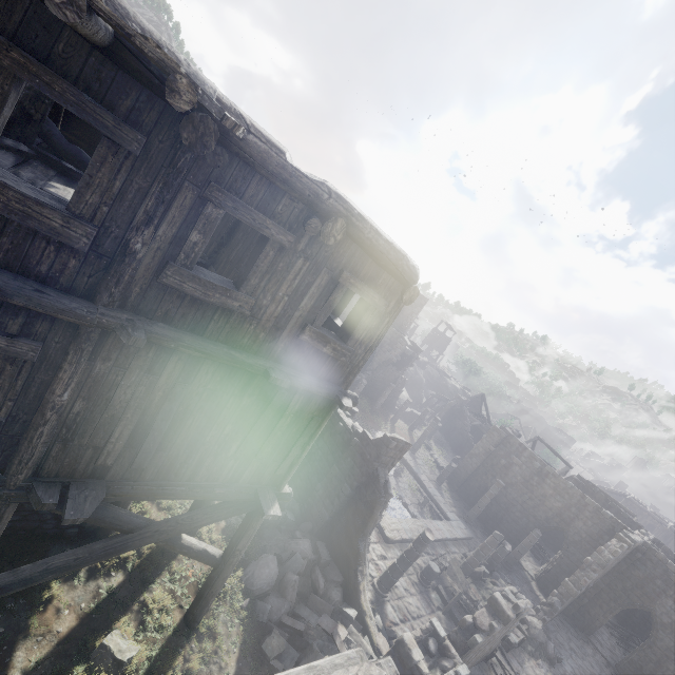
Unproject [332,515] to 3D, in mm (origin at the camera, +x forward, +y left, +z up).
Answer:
(12953, 182, -6821)

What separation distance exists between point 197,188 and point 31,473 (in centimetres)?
454

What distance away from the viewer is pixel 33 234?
364 cm

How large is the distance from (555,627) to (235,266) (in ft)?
88.3

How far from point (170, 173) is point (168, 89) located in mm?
1519

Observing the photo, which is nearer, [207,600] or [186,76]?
[186,76]

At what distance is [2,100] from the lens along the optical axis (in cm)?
309

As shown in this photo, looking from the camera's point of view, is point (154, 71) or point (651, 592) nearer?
point (154, 71)

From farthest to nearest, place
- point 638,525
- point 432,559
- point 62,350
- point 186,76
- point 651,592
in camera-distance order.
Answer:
point 638,525 → point 651,592 → point 432,559 → point 62,350 → point 186,76

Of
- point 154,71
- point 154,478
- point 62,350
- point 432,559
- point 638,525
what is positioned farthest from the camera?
point 638,525

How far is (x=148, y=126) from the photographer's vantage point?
12.2 feet

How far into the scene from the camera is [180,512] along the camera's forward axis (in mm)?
10570

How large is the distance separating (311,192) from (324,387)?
3614 mm

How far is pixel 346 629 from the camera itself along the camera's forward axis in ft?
34.0

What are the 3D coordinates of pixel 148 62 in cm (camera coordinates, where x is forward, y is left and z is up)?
(343, 192, 279)

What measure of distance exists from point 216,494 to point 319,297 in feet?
14.4

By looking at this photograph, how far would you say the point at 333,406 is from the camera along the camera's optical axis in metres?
7.23

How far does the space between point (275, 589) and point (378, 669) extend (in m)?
8.30

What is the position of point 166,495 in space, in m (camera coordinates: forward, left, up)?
(6.04, 3.06, -2.82)

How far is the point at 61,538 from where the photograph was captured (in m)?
7.92

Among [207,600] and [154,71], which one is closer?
[154,71]

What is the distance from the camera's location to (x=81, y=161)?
10266 millimetres

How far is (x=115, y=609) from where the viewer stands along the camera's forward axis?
296 inches
